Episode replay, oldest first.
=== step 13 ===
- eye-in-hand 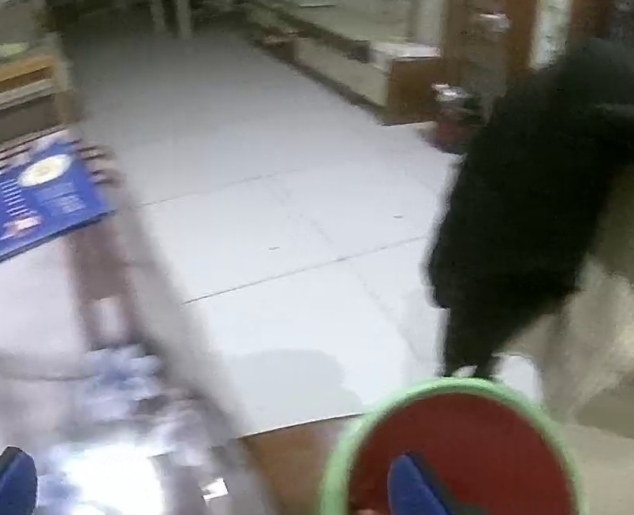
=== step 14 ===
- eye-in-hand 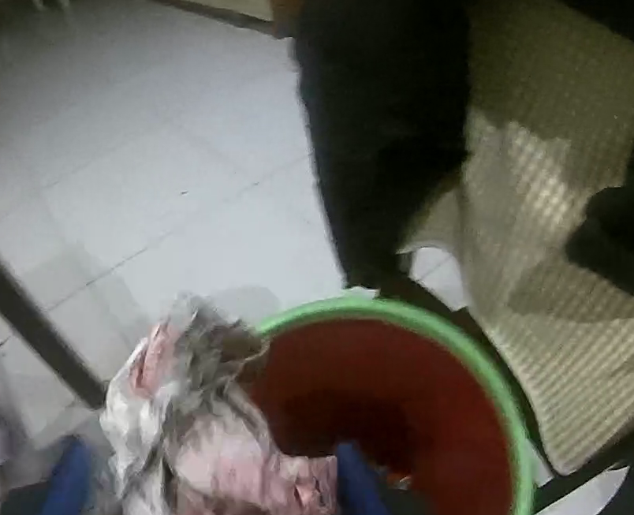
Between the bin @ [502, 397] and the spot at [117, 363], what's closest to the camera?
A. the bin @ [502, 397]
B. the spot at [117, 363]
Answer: A
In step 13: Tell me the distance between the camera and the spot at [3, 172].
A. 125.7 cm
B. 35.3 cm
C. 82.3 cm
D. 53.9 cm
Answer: D
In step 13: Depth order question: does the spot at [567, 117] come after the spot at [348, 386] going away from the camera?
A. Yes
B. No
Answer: B
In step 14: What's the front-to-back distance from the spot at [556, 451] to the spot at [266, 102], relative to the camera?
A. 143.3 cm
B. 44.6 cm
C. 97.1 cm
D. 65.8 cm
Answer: A
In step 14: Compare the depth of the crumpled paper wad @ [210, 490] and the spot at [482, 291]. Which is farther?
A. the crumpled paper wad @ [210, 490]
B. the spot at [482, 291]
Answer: B
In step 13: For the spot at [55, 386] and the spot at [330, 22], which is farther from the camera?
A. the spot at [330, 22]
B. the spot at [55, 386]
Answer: A
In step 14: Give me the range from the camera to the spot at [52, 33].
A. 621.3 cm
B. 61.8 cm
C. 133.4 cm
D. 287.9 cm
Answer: D
